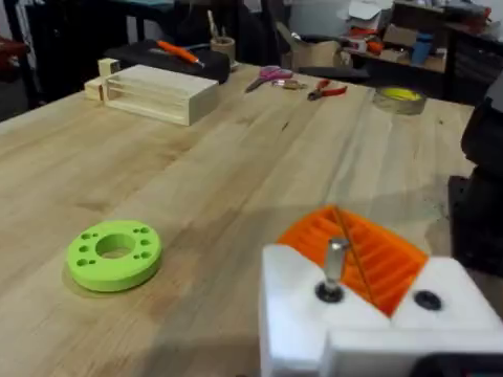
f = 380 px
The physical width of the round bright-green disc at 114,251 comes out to 9 centimetres.
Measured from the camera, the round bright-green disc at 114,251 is 39 centimetres away.
